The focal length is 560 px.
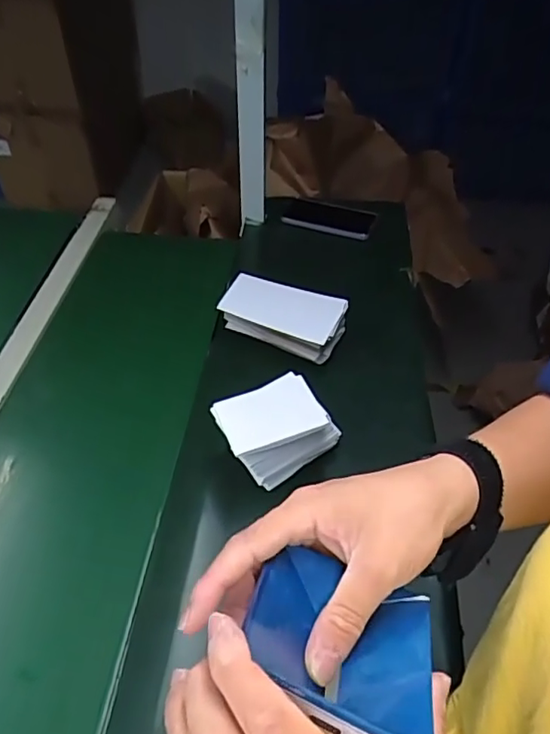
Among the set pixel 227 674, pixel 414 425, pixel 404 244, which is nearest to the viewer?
pixel 227 674

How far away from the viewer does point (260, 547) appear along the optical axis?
10.12 inches

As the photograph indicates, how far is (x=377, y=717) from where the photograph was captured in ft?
0.714

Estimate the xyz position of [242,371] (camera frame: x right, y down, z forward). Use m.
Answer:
(-0.045, 0.006, 0.774)

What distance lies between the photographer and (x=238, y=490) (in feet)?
2.044

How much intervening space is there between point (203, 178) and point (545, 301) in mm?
986

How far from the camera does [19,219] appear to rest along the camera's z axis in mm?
1050

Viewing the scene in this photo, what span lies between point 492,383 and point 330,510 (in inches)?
46.98

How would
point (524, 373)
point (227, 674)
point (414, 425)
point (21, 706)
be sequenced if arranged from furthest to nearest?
point (524, 373)
point (414, 425)
point (21, 706)
point (227, 674)

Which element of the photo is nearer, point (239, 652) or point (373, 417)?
point (239, 652)

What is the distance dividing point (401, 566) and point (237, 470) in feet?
1.256

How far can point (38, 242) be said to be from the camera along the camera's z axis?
109.1 centimetres

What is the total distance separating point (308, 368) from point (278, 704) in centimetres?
59.8

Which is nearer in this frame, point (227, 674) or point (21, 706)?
point (227, 674)

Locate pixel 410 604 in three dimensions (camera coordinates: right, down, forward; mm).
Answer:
(66, 116, 275)

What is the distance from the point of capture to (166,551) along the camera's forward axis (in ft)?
1.917

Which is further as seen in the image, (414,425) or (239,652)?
(414,425)

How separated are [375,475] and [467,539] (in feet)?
0.218

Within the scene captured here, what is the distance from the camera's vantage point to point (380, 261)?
1027 millimetres

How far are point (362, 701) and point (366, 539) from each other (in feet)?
0.211

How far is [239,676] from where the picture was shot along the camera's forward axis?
0.195 metres

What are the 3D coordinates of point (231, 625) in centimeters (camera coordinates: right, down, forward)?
(-1.6, 9.7, 20.9)

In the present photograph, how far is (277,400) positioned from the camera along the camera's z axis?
2.026 feet
